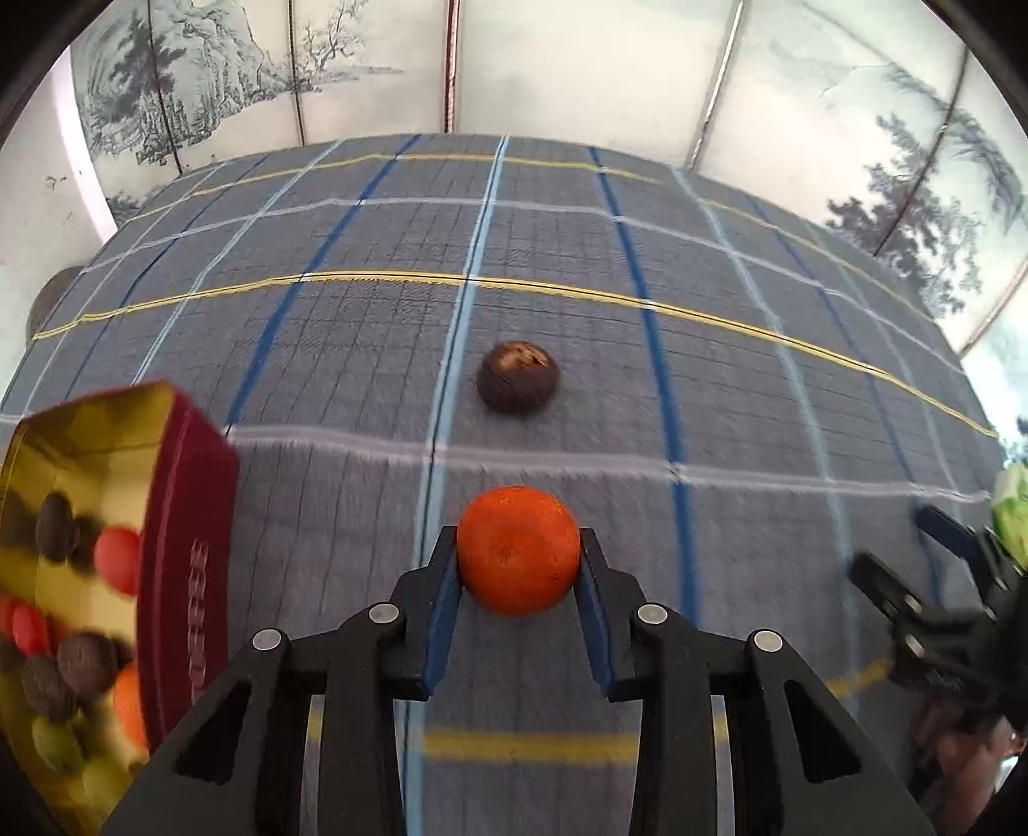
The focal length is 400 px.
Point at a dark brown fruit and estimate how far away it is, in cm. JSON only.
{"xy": [519, 375], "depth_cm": 15.5}
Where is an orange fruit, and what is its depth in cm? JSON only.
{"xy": [519, 541], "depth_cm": 9.6}
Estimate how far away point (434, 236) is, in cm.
23.3
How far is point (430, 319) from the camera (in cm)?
19.2
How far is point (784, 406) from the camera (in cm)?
19.0
